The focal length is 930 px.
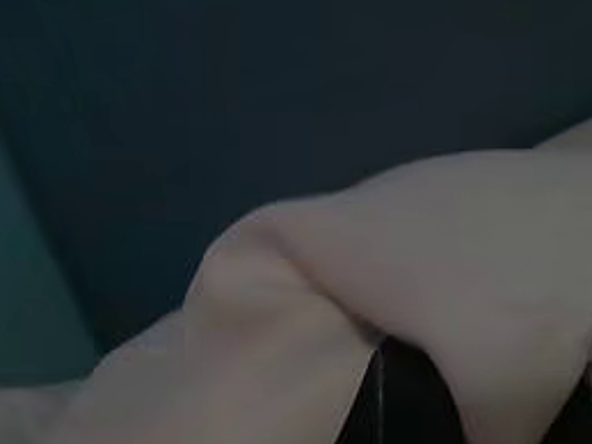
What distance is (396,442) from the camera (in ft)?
0.26

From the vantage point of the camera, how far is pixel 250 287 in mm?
117

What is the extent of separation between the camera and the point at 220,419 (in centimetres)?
10.1

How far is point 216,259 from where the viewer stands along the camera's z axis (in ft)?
0.40

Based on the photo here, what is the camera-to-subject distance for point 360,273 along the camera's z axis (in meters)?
0.10

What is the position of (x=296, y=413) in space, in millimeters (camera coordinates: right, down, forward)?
(0, 20, 99)

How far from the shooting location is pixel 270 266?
4.64 inches

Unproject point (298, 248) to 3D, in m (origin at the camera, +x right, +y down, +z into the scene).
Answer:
(0.000, 0.003, 0.114)

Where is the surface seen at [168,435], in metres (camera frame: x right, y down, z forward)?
(-0.014, 0.023, 0.102)

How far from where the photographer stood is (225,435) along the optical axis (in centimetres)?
9.8

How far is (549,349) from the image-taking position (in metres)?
0.08

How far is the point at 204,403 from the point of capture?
0.10 m
